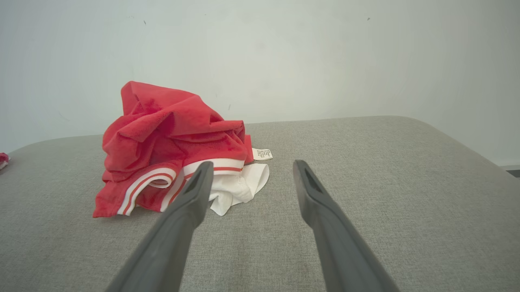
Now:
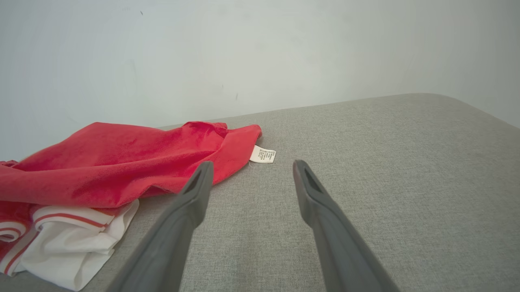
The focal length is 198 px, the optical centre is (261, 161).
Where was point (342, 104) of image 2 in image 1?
[324, 121]
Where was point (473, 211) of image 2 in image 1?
[423, 218]
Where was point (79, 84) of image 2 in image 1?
[75, 83]
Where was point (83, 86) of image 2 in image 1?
[79, 85]
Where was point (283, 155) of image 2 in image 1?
[268, 163]
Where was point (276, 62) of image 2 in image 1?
[268, 78]
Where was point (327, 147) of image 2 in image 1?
[307, 158]
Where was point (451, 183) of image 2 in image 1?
[408, 195]
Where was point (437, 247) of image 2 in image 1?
[390, 246]
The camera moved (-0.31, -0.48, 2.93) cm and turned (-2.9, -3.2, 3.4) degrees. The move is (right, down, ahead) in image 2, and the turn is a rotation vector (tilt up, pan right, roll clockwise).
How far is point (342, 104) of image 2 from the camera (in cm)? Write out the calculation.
Match in image 1: (324, 121)
Lens distortion: small
Corrected for the turn = (324, 121) rotated by (2.9, 3.2, -3.4) degrees = (334, 105)
Shift in x = 334 - 342 = -8 px, too small to triangulate
Depth by eye ≈ 39.0 cm
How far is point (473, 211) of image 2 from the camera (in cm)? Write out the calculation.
Match in image 1: (423, 218)
Lens distortion: too large to triangulate
Depth by eye ≈ 16.5 cm
